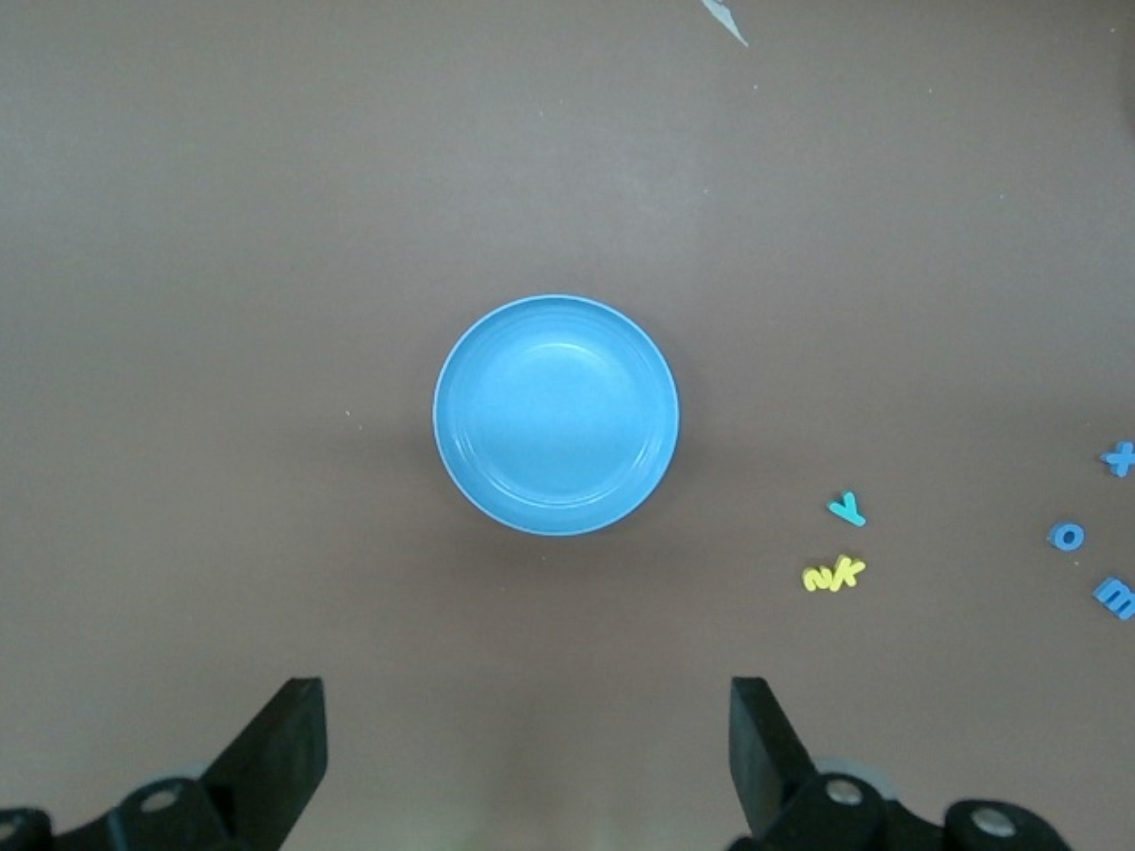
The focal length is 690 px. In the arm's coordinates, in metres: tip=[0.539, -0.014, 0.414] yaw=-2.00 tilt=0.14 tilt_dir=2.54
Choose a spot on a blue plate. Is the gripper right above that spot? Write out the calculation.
Blue plate: at (557, 394)
Where the gripper would land: (572, 394)
Gap right in the image ≈ -0.013 m
Gap up in the image ≈ 0.000 m
Image right, in the arm's axes = (cos(yaw), sin(yaw)) = (cos(-2.00), sin(-2.00)) = (-0.416, -0.909)
Image up, in the arm's axes = (-sin(yaw), cos(yaw)) = (0.909, -0.416)
Move = gap right × image right + gap up × image up = -0.013 × (-0.416, -0.909) + 0.000 × (0.909, -0.416) = (0.005, 0.012) m
Target = tip + move = (0.539, -0.014) + (0.005, 0.012) = (0.544, -0.002) m
Distance to move = √(0.005² + 0.012²) = 0.013 m
Lined up (within 0.02 m)? 0.013 < 0.02, so yes
